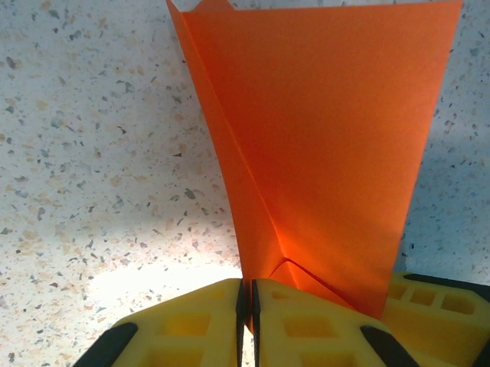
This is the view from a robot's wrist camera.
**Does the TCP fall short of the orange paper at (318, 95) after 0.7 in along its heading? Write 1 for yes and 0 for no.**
1

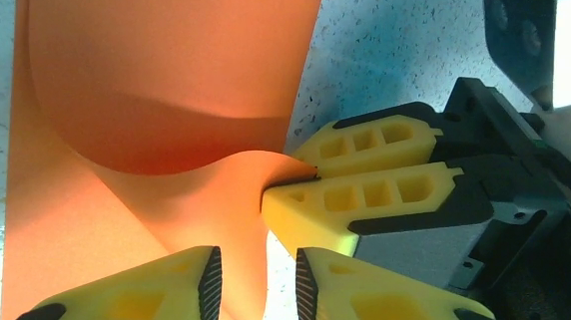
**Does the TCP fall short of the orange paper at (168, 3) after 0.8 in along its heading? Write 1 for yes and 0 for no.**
1

